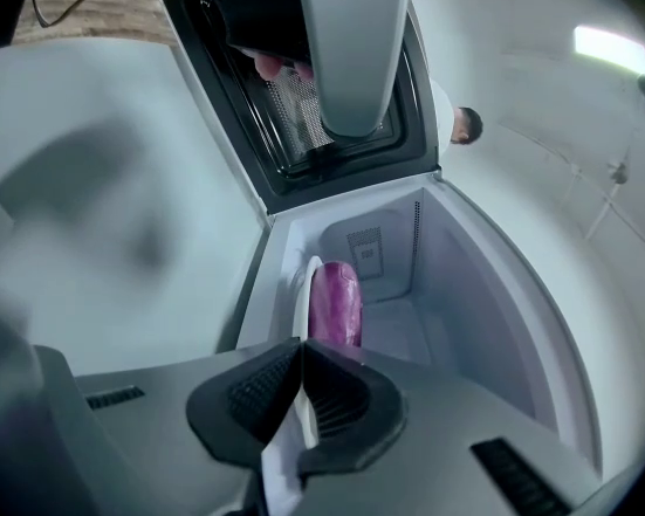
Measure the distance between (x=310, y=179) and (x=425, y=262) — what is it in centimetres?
21.8

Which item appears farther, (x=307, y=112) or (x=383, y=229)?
(x=383, y=229)

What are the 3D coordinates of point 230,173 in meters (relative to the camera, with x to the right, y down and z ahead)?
(-0.116, -0.108, 0.194)

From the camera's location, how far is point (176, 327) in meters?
0.099

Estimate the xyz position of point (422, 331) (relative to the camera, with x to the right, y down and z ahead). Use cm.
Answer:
(20.6, 15.1, 33.0)

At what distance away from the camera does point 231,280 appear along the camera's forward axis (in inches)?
6.63

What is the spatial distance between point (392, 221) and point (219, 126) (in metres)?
0.264

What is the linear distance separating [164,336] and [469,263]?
0.251 metres

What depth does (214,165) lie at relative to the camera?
16.8 centimetres

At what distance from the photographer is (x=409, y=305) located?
0.376m

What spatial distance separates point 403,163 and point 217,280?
24.3 centimetres

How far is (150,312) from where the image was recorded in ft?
0.273

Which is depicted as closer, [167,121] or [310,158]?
[167,121]

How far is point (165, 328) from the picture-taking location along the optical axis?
9.1 cm

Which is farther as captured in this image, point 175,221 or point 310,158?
point 310,158

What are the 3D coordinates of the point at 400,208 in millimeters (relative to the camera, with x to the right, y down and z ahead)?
(105, -65, 223)

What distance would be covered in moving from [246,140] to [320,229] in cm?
15.2

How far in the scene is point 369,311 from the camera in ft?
1.314

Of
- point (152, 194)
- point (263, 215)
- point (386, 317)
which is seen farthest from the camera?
point (386, 317)

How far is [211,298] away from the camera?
138 mm

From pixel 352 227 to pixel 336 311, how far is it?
0.517ft

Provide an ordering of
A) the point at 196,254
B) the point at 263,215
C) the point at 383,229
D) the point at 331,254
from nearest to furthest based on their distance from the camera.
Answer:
1. the point at 196,254
2. the point at 263,215
3. the point at 383,229
4. the point at 331,254

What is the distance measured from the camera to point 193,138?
0.450 ft
